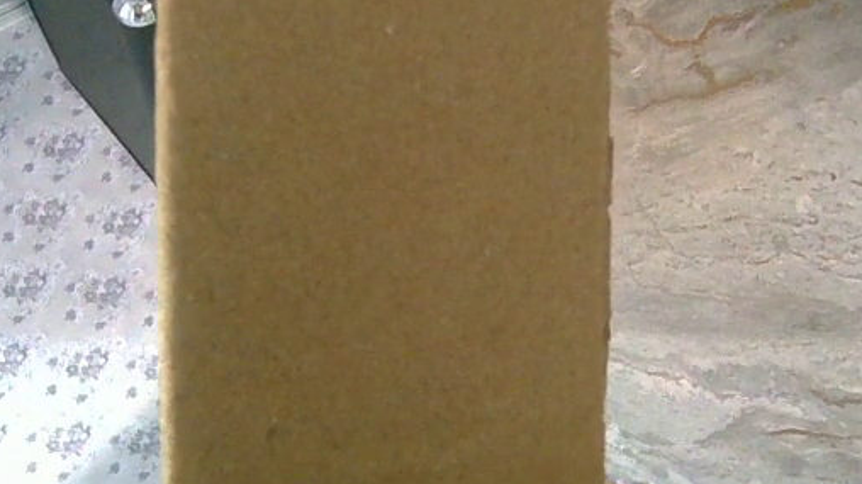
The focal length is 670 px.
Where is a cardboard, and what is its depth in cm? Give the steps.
Pixel: (386, 73)
Edges: (163, 256), (608, 256)
Size in pixels = 608 - 163 = 445 px
Physical size: about 3.6 cm
Distance from the camera = focal length * physical size / size in pixels = 670 * 3.6 / 445 = 5.4 cm
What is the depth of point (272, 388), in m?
0.054
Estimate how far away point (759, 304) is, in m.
0.214
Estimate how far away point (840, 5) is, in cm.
14.2
